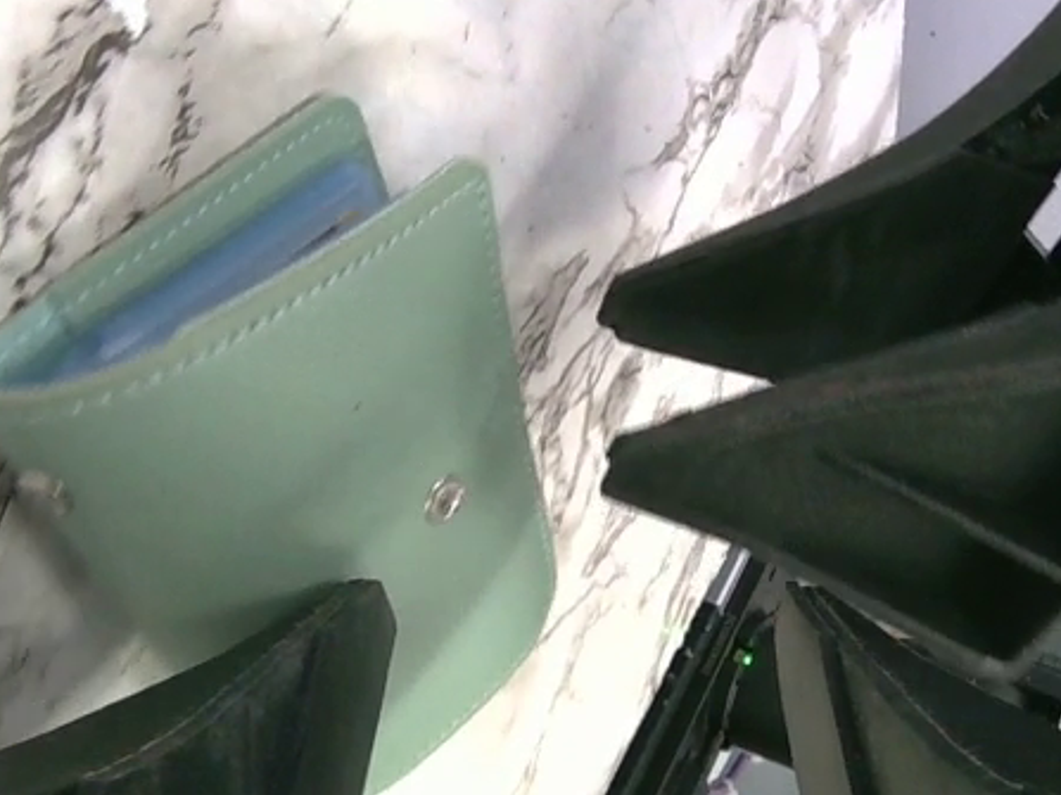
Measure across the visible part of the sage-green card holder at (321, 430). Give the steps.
Actual span: about 7.4 cm
Edge pixels: (126, 608), (506, 315)
Span in pixels = sqrt((506 - 126)^2 + (608 - 315)^2) = 480 px
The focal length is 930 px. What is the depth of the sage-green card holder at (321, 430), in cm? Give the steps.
Distance from the camera = focal length * actual span / span in pixels = 930 * 7.4 / 480 = 14.3 cm
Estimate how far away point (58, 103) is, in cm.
11.1
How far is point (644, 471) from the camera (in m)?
0.154
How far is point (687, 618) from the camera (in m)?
0.400
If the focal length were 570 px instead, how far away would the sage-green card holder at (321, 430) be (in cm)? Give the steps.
Distance from the camera = focal length * actual span / span in pixels = 570 * 7.4 / 480 = 8.8 cm
